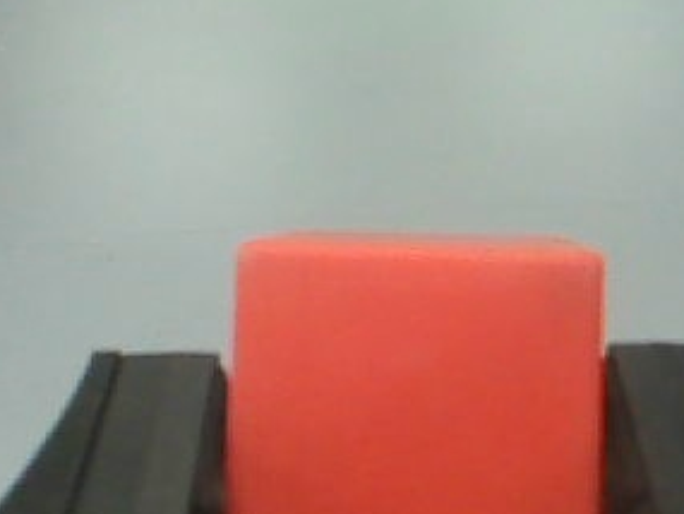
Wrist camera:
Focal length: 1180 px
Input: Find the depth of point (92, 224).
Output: 1715 mm.
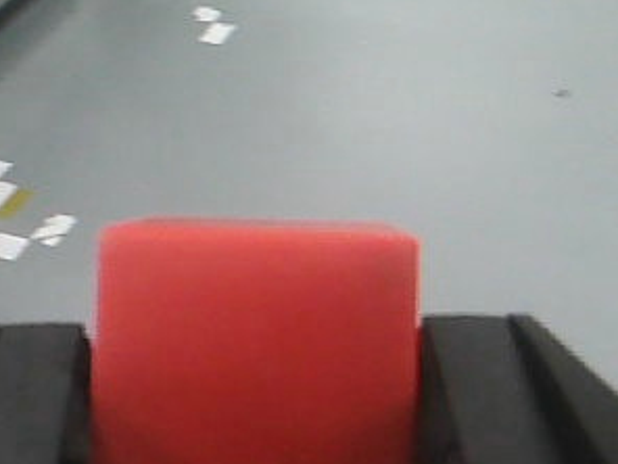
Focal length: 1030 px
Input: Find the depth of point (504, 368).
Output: 110 mm.
